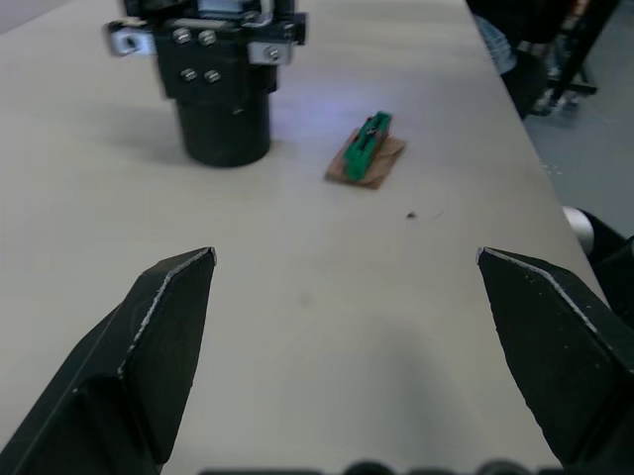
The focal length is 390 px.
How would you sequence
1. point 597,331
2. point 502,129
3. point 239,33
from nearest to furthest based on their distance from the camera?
point 597,331 < point 239,33 < point 502,129

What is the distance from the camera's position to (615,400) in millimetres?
59

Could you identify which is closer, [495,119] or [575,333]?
[575,333]

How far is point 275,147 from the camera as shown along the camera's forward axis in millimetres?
219

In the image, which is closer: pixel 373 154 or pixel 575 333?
pixel 575 333

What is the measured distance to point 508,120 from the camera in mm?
248

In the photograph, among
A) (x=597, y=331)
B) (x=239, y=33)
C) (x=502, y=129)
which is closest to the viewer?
(x=597, y=331)

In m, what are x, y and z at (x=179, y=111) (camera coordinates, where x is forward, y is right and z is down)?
(0.191, -0.068, -0.061)

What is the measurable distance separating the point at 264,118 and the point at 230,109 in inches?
0.94

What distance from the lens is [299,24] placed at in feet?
0.58

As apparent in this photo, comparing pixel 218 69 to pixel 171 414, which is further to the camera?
pixel 218 69

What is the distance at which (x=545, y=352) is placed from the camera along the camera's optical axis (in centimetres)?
7.4

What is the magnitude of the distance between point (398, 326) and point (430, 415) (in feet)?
0.10

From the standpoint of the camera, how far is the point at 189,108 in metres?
0.19

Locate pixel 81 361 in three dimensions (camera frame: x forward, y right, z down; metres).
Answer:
(0.061, -0.037, 0.020)

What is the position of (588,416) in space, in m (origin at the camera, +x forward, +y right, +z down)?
(0.063, 0.045, 0.030)

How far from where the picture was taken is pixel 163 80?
176 mm

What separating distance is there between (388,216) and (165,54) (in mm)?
122

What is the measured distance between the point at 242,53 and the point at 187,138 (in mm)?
56

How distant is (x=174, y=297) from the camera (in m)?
0.08

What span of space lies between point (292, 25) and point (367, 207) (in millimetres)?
88

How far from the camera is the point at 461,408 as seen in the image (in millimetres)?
119
